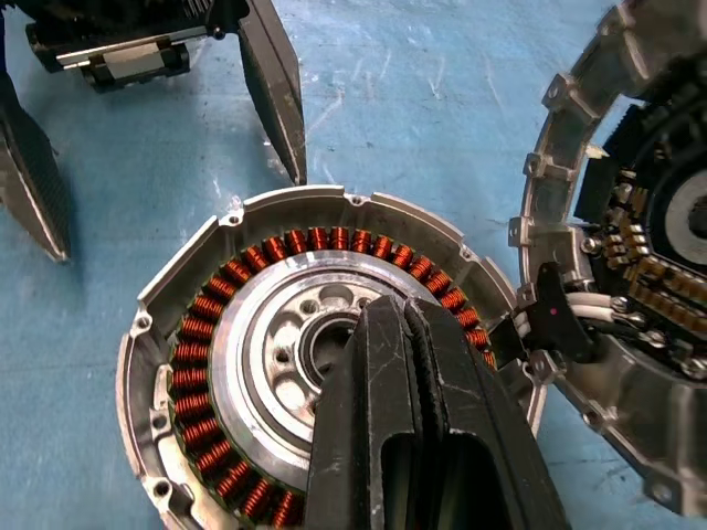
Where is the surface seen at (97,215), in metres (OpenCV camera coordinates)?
(-0.088, -0.018, 0.151)

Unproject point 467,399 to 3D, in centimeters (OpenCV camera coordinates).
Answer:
(1.7, 1.9, 6.3)

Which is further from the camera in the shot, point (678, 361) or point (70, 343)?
point (70, 343)

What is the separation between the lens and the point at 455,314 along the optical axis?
11.6cm

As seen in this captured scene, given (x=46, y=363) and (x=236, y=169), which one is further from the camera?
(x=236, y=169)

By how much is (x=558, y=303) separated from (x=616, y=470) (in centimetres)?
6.7

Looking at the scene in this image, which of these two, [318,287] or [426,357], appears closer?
[426,357]

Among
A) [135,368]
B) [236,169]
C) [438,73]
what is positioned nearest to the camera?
[135,368]

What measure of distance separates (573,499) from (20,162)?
178mm

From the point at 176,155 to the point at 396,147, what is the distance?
90 millimetres

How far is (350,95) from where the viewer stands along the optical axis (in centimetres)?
20.2

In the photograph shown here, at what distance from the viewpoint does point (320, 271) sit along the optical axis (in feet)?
0.372

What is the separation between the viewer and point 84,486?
4.37 inches

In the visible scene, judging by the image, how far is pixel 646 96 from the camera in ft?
0.285

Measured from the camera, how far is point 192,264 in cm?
10.9

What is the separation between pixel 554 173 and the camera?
10.5 cm

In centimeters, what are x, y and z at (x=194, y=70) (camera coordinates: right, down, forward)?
(-6.9, -8.9, 19.5)

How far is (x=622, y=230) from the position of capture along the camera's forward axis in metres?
0.090

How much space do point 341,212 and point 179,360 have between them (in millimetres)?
59

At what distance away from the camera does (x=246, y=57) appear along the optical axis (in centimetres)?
14.1

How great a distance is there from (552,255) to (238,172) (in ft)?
0.377

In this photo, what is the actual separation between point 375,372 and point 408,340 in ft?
0.039

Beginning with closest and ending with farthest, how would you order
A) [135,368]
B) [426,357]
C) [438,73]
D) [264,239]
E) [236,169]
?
[426,357] < [135,368] < [264,239] < [236,169] < [438,73]
